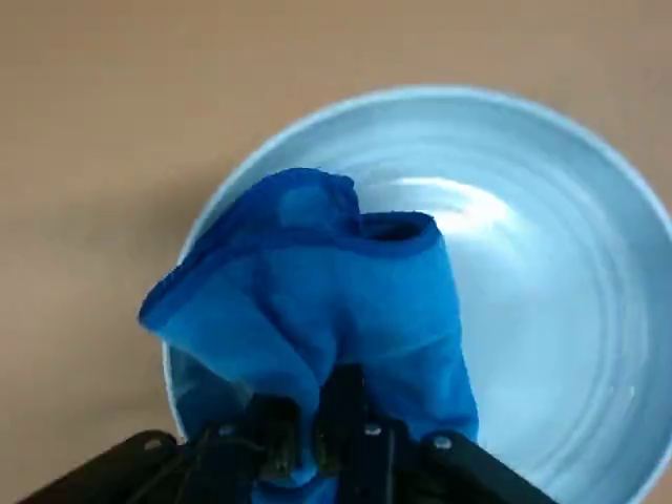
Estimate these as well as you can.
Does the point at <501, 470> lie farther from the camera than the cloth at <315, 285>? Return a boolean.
false
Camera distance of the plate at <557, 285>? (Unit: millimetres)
Roughly 164 millimetres from the viewpoint.
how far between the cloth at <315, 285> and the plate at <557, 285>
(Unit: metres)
Around 0.101 metres, point to point.
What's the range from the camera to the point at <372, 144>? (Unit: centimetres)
I'd estimate 15.4 centimetres.
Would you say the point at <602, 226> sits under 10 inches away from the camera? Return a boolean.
true
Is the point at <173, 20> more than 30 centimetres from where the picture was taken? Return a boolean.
false
